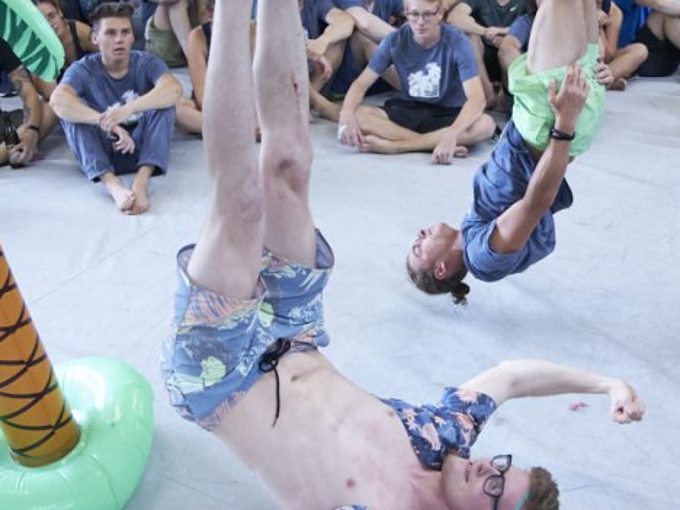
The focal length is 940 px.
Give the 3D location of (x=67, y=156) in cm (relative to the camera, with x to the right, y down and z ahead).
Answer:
(-138, -50, 481)

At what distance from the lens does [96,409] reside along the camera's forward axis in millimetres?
2645

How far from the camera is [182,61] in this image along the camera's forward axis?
5.83 meters

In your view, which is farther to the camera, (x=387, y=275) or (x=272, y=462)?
(x=387, y=275)

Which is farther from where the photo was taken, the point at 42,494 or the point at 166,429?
the point at 166,429

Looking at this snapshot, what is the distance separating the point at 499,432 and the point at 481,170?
42.8 inches

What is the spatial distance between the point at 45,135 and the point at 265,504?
3.02 metres

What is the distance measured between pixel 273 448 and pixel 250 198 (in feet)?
1.99

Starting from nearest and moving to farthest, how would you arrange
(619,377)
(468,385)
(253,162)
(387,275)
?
1. (253,162)
2. (468,385)
3. (619,377)
4. (387,275)

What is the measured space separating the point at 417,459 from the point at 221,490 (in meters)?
0.62

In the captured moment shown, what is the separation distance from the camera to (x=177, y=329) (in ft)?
7.02

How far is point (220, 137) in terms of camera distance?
2023mm

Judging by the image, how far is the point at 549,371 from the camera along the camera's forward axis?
250 centimetres

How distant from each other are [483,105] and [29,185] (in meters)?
2.25

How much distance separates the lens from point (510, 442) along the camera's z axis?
273 cm

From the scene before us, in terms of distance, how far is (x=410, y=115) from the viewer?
4865mm

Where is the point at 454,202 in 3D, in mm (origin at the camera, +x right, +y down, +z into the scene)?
(521, -239, 4233)

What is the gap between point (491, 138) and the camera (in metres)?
5.02

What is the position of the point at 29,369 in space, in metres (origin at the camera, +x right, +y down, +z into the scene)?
(-0.76, 0.28, 2.35)

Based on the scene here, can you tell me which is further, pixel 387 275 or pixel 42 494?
pixel 387 275

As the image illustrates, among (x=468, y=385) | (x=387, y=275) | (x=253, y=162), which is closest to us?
(x=253, y=162)

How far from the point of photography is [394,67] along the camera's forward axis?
496 cm

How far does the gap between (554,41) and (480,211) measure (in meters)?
0.67
